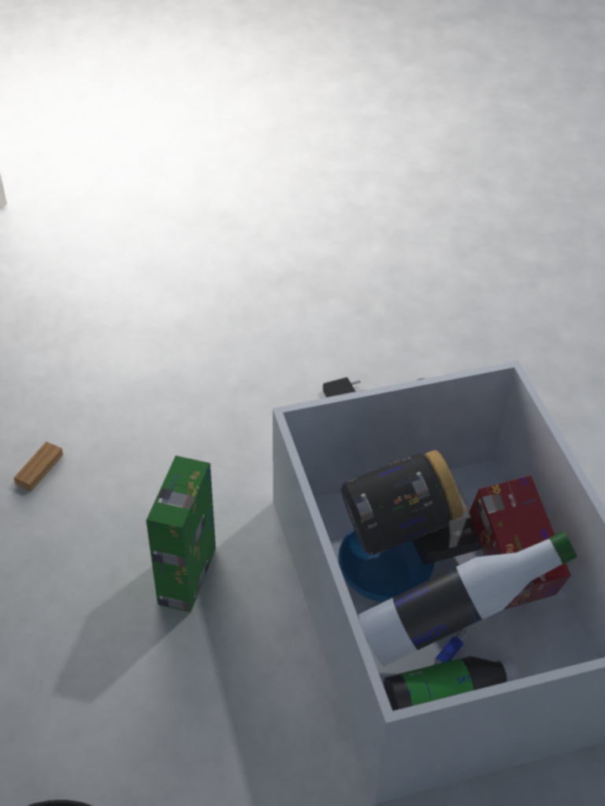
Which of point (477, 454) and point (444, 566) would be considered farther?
point (477, 454)

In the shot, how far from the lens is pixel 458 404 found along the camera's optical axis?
1.353 meters

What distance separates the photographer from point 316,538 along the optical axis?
1.174 m

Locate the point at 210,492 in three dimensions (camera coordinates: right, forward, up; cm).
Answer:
(-10.2, 126.7, -10.0)

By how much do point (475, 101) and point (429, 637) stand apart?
1.185 metres

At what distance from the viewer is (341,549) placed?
130.8 centimetres

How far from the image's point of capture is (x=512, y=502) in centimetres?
123.4

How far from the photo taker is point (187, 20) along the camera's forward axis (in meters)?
2.222

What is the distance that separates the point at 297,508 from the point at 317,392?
1.038ft

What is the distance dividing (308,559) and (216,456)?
0.263 m

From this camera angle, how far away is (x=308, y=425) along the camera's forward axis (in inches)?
51.35

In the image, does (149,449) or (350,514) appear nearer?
(350,514)

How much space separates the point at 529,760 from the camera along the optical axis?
1.171 m

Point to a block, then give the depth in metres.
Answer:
[38,466], 1.419 metres

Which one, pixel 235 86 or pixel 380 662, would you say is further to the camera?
pixel 235 86

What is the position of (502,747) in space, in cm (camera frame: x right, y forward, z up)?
(19.8, 112.7, -34.2)

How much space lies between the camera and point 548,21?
2243 mm

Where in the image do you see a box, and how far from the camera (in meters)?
(182, 533), 1.182 meters

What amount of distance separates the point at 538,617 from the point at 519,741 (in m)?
0.194
